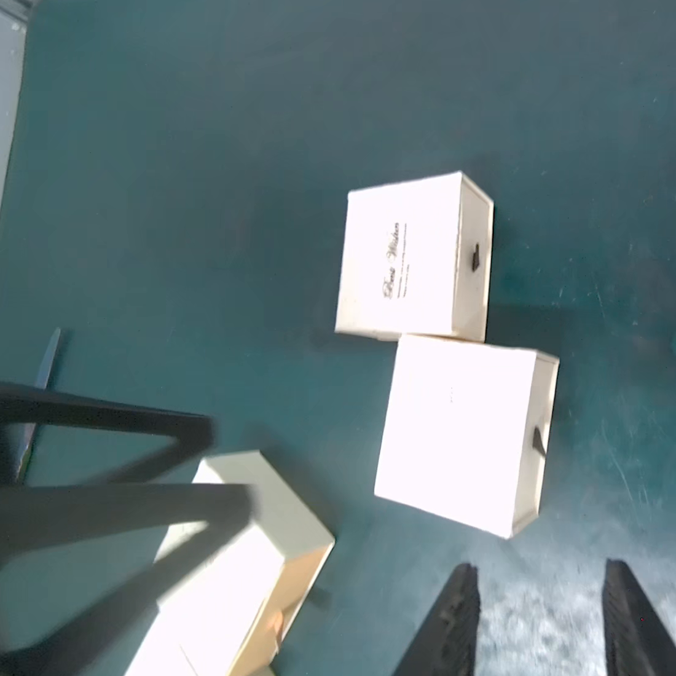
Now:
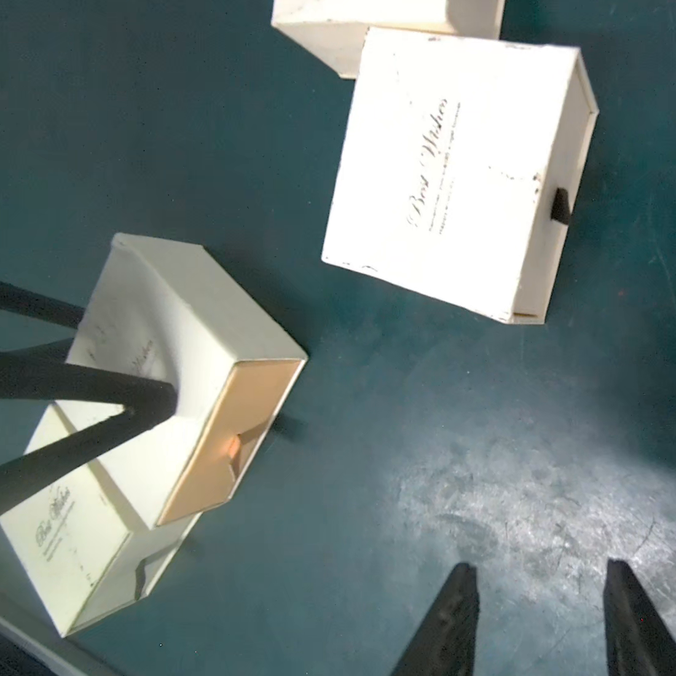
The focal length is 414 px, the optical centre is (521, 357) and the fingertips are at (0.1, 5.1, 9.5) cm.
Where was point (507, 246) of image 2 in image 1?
[502, 480]
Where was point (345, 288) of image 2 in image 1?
[388, 509]
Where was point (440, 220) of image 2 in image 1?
[455, 460]
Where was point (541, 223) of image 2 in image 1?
[526, 456]
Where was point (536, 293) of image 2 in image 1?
[529, 499]
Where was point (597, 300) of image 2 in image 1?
[575, 495]
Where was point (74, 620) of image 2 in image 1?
out of view
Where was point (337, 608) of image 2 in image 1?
out of view
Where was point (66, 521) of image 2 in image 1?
out of view
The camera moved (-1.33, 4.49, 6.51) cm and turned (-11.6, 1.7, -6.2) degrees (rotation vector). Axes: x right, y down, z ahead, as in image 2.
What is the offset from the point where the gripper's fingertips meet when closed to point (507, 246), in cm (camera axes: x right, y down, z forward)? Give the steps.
Same point in image 1: (502, 480)
Lens distortion: small, but non-square pixels can throw off triangulation
Estimated depth ≈ 13.0 cm
Right of the camera ≈ -0.4 cm
Down from the camera ≈ -3.3 cm
Offset = (right, down, depth) - fingertips = (-0.4, -3.3, 13.0) - (0.1, 5.1, 9.5) = (-0.5, -8.4, 3.5) cm
Between the fingers? no
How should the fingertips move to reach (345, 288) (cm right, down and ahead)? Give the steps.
Same point in image 1: (388, 509)
Lens distortion: small, but non-square pixels can throw off triangulation
Estimated depth ≈ 19.4 cm
Right of the camera ≈ -8.3 cm
Down from the camera ≈ -3.0 cm
Offset = (right, down, depth) - fingertips = (-8.3, -3.0, 19.4) - (0.1, 5.1, 9.5) = (-8.4, -8.1, 9.9) cm
Between the fingers? no
